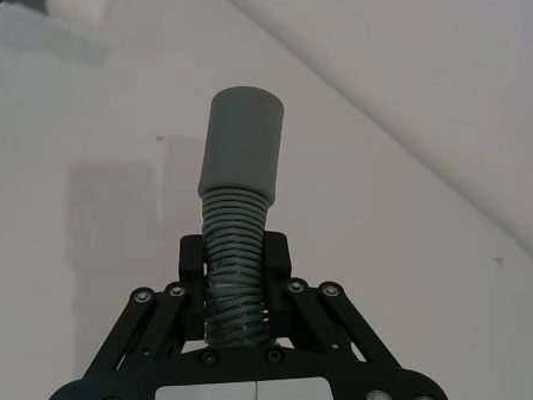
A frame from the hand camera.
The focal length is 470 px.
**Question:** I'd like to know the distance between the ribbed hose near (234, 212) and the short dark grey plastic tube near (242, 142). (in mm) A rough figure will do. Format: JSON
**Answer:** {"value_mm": 25}

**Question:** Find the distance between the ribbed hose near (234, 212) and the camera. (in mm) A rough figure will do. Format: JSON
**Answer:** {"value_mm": 161}

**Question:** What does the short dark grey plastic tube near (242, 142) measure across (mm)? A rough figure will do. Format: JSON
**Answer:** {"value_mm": 26}

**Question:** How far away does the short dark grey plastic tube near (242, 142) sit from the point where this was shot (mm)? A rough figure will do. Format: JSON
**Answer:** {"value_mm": 165}

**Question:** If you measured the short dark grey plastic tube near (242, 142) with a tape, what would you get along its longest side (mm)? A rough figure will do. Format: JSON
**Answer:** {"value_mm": 37}

